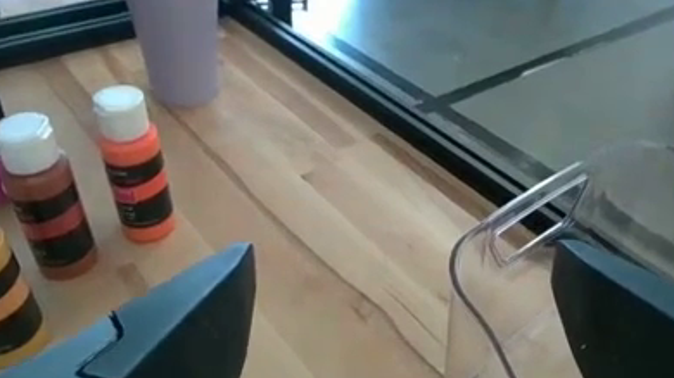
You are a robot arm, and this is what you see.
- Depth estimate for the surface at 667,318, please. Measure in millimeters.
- 74 mm
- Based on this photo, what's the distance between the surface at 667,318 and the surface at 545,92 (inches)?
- 91.1 in
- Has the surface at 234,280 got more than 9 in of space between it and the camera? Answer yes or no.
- no
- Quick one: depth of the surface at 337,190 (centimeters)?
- 41.4 cm
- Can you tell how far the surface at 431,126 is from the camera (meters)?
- 0.457 m
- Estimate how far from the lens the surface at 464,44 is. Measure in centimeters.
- 253.8 cm
